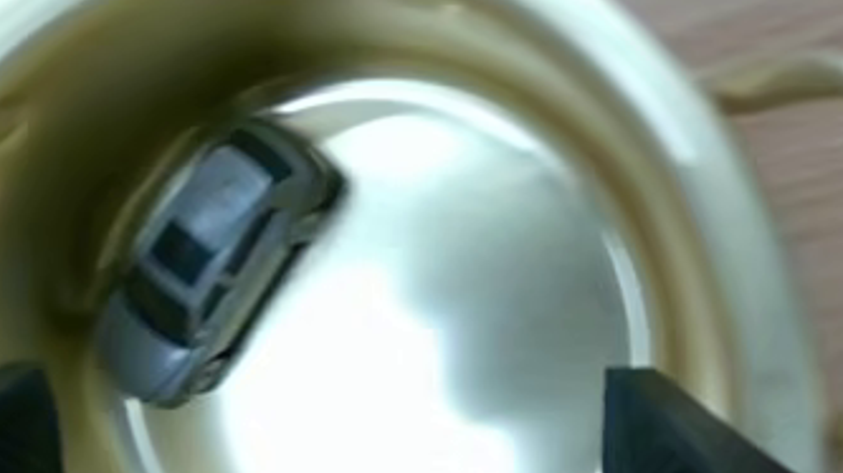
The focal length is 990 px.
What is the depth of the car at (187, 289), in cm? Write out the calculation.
Physical size: about 6.8 cm
Endpoints: (119, 390), (293, 132)
Size in the image = sqrt((293 - 119)^2 + (390 - 132)^2) = 311 px
Distance = focal length * physical size / size in the image = 990 * 6.8 / 311 = 21.6 cm
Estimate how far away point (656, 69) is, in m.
0.142
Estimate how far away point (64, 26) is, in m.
0.167
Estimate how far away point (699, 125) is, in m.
0.139
